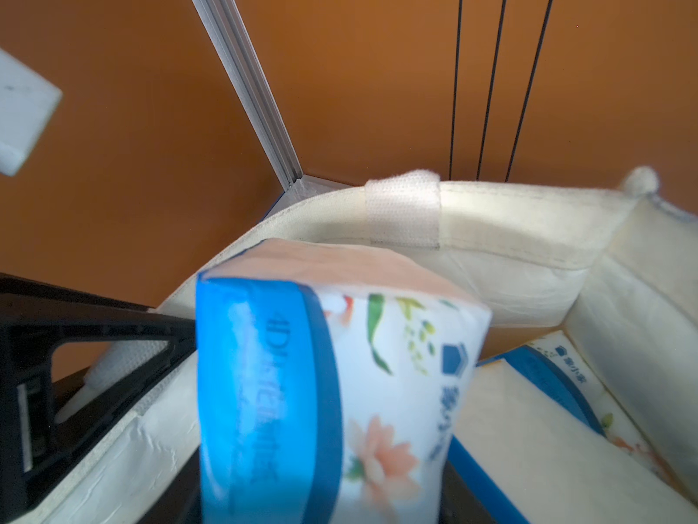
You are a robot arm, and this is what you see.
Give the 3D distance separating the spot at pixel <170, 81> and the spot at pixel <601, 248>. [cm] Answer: 51.7
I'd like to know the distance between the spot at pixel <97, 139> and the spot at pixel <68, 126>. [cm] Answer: 3.2
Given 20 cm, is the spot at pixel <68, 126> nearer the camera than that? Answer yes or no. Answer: no
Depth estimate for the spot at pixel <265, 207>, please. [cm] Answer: 63.3
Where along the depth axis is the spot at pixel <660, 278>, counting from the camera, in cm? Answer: 10.7
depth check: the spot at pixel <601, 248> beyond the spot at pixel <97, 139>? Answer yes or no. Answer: no
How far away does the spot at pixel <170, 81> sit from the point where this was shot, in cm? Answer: 40.2
